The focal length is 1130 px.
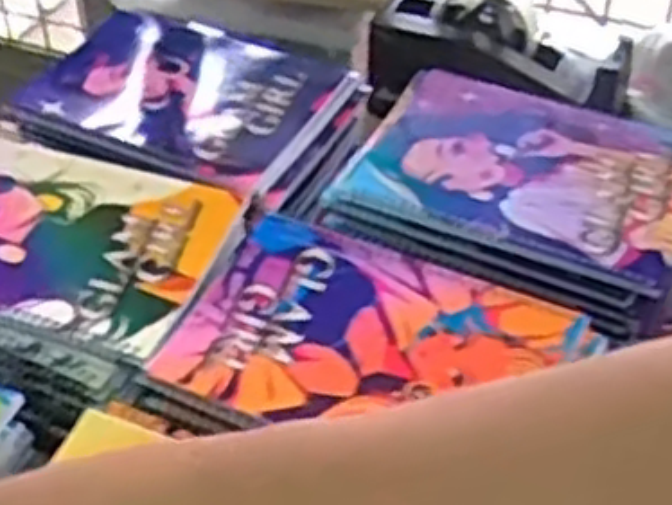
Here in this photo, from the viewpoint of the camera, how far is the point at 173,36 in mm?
891

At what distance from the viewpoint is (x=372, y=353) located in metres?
0.62

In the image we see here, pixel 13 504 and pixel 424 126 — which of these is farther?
pixel 424 126

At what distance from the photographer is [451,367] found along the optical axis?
2.027 ft

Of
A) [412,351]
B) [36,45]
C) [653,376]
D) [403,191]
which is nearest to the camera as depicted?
[653,376]

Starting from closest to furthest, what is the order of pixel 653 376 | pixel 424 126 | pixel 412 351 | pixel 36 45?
pixel 653 376
pixel 412 351
pixel 424 126
pixel 36 45

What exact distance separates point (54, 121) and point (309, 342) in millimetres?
284

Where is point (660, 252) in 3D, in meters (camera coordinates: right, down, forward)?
(0.193, 0.000, 0.698)

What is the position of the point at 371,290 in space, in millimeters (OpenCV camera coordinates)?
(20, 22, 661)

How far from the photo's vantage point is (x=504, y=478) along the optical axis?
280 mm

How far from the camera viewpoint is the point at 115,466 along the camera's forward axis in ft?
0.99

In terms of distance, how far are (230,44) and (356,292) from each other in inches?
11.70

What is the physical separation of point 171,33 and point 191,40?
1.14 inches

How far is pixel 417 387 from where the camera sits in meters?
0.61

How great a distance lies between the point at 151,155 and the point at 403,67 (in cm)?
29.4

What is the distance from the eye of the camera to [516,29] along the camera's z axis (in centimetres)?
94.0

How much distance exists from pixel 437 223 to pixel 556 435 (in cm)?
44.6

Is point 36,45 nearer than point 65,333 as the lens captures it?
No

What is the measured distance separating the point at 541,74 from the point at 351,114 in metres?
0.18

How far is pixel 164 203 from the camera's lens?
0.71 m

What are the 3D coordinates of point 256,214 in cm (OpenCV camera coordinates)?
(-5.3, -2.5, 74.5)

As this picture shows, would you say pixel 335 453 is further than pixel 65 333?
No

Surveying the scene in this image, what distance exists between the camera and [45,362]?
0.63 meters
